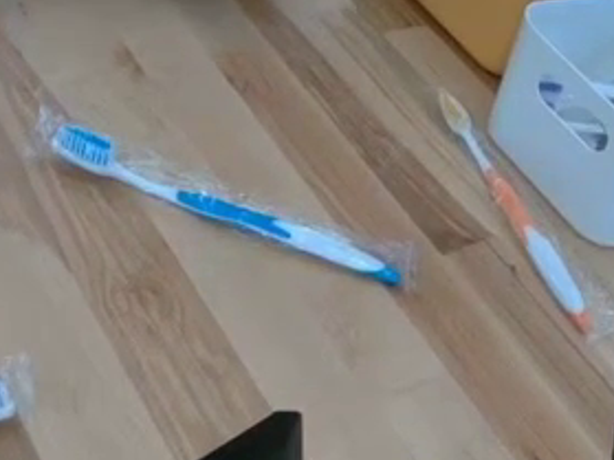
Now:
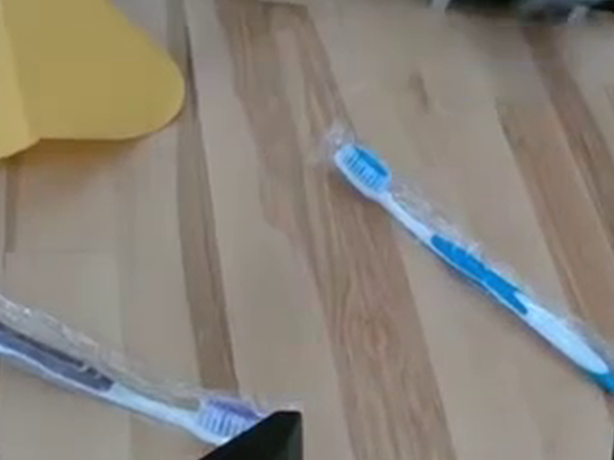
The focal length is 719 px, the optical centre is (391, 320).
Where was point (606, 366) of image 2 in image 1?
[382, 263]
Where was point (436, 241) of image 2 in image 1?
[182, 196]
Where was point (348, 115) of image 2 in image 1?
[57, 101]
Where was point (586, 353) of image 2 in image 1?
[360, 256]
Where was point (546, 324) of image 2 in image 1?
[313, 241]
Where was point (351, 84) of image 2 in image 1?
[54, 73]
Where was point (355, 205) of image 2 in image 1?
[88, 185]
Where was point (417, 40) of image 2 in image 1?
[114, 16]
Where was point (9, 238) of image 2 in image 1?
out of view
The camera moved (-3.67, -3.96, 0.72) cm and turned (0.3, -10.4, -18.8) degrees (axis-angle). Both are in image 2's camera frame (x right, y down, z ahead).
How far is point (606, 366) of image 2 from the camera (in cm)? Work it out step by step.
Match in image 1: (382, 263)
Lens distortion: small
Without the rotation = (382, 263) rotated by (-0.3, 10.4, 18.8) degrees = (530, 287)
Shift in y = 287 - 366 = -79 px
Pixels from centre = 287 - 320 = -33 px
Depth = (focal length · move down - pixels from centre · move ahead) / shift = (719 · (-3.96) - (-33) · 0.72) / (-79) = (-2847.24 - (-23.76)) / (-79) = -2823.48 / (-79) = 35.7 cm
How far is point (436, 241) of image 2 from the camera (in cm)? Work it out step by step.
Match in image 1: (182, 196)
Lens distortion: small
Without the rotation = (182, 196) rotated by (-0.3, 10.4, 18.8) degrees = (364, 165)
Shift in y = 165 - 241 = -76 px
Pixels from centre = 165 - 320 = -155 px
Depth = (focal length · move down - pixels from centre · move ahead) / shift = (719 · (-3.96) - (-155) · 0.72) / (-76) = (-2847.24 - (-111.6)) / (-76) = -2735.64 / (-76) = 36.0 cm
